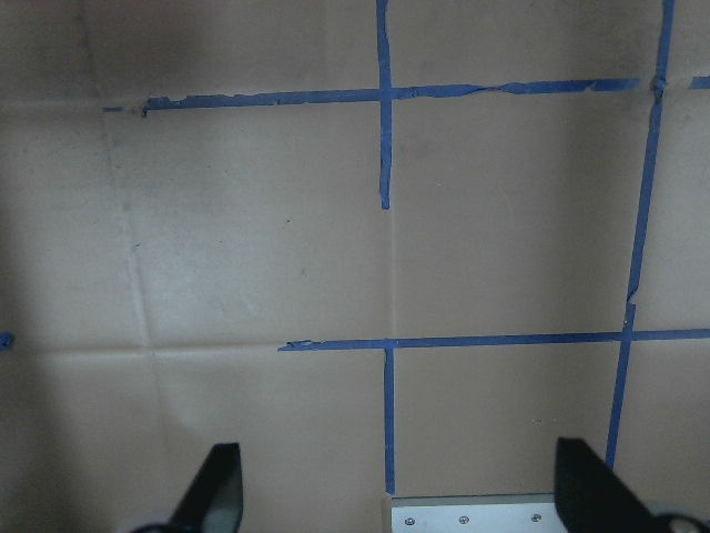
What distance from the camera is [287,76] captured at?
0.448 metres

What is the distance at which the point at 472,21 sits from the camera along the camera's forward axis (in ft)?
1.424

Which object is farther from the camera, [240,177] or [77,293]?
[77,293]

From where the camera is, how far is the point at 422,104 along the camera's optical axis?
455mm

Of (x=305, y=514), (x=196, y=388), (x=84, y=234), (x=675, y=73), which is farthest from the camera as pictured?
(x=305, y=514)

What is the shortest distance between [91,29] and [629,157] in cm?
48.8

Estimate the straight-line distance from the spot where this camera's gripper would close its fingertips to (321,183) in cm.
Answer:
34.7

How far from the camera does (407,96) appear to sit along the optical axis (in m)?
0.453

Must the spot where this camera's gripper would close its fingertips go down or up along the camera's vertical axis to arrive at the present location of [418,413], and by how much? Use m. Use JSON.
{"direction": "down", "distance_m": 0.101}

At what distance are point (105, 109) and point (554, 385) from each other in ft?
1.681

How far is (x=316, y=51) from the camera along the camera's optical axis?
442mm

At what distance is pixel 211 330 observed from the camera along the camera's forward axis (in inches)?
20.51

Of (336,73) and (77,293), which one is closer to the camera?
(336,73)

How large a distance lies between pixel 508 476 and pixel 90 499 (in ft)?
1.564

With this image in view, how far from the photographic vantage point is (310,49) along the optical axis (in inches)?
17.39

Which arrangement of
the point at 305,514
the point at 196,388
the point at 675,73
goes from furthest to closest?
1. the point at 305,514
2. the point at 196,388
3. the point at 675,73

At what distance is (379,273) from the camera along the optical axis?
0.502 m

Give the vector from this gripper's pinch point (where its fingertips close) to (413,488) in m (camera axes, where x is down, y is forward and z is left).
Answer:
(0.194, 0.418, -0.047)

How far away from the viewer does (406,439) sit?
0.558 m

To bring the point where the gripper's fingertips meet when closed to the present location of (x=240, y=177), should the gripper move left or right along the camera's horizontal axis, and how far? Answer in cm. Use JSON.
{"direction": "left", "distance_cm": 12.3}

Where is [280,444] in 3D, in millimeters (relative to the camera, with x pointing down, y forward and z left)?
(199, 561, 89)

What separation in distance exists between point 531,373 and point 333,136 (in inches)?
12.38

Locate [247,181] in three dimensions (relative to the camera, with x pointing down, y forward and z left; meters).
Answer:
(-0.076, 0.476, 0.106)

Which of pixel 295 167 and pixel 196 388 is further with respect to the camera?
pixel 196 388

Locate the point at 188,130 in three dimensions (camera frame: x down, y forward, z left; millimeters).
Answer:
(-120, 462, 157)

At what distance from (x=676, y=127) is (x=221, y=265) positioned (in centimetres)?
43.9

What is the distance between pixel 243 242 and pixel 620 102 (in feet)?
1.202
